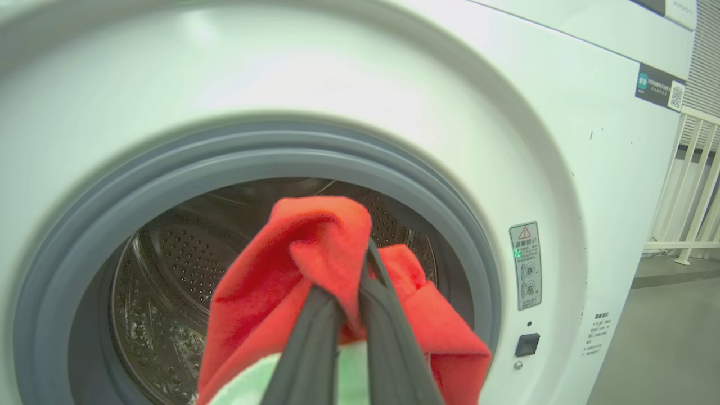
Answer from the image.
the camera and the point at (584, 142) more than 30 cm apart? no
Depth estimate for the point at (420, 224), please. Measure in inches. It's 7.9 in away.
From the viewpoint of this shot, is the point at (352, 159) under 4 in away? no
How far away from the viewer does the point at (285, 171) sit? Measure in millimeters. It's roughly 148 mm from the lens.
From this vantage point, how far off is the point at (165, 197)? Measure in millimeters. Close to 136 mm.
